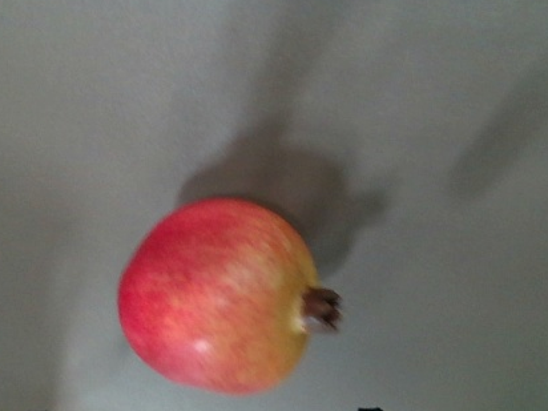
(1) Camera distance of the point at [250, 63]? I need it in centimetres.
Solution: 19.5 centimetres.
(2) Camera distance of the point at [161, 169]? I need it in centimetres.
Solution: 22.0 centimetres.
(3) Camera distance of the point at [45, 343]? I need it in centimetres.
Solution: 28.1 centimetres.
